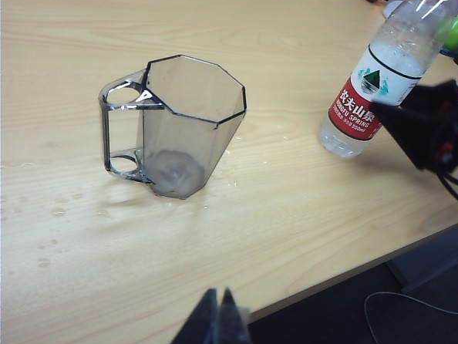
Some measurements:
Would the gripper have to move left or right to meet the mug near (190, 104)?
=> left
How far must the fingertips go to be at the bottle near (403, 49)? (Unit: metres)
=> 0.326 metres
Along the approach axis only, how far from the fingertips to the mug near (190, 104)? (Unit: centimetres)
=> 22.2 centimetres
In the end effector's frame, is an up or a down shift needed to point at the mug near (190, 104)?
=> down
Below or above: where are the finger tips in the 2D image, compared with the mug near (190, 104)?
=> below
